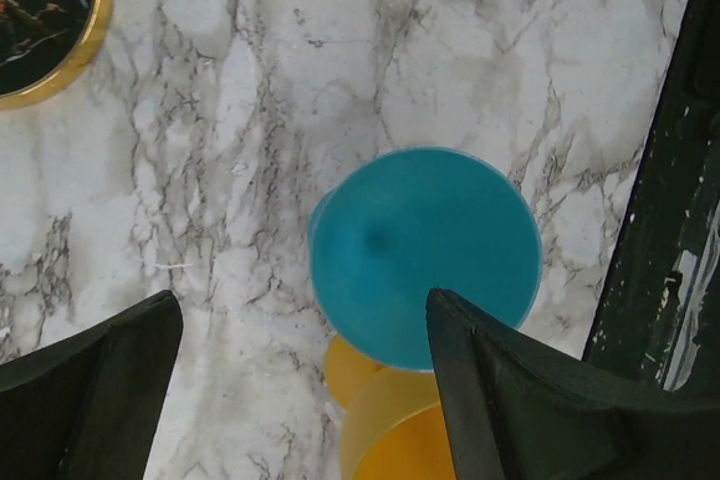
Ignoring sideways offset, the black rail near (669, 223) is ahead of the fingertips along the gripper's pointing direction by 0.154 m.
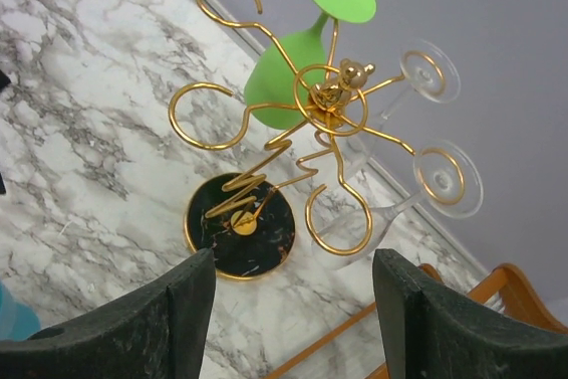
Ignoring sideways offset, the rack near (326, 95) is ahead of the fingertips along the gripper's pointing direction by 0.181 m.
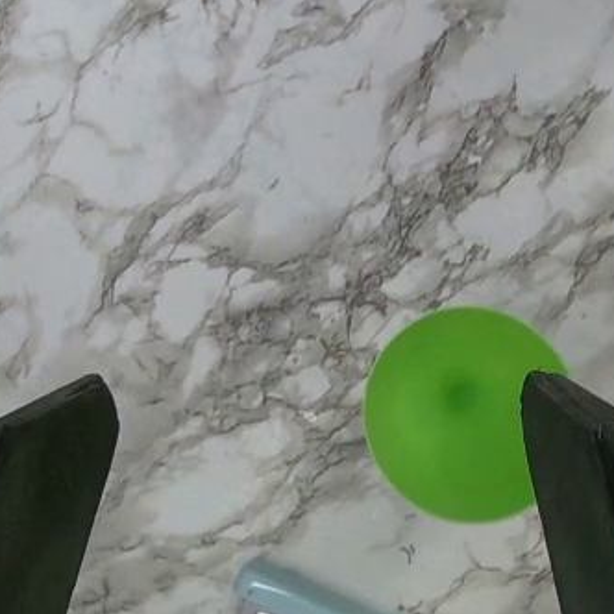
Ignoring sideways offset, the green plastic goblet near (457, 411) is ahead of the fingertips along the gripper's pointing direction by 0.061 m.
